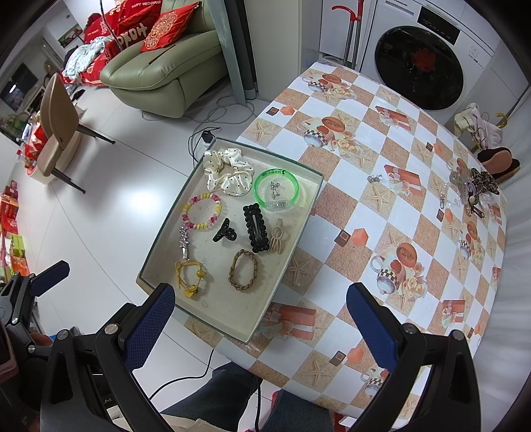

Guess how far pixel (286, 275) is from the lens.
about 12.5 inches
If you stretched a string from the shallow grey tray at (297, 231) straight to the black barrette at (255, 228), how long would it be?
about 2.7 inches
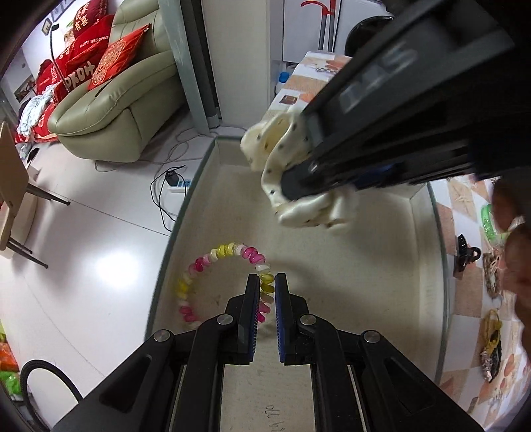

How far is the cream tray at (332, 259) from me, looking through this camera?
about 6.0 inches
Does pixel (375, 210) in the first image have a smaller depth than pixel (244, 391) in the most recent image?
no
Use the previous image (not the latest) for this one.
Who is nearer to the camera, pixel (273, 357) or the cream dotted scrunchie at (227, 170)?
pixel (273, 357)
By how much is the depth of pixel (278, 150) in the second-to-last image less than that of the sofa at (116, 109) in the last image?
4.3 inches
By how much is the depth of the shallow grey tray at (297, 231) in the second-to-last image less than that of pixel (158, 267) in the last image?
15.2 inches
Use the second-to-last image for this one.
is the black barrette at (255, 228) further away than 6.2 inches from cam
yes
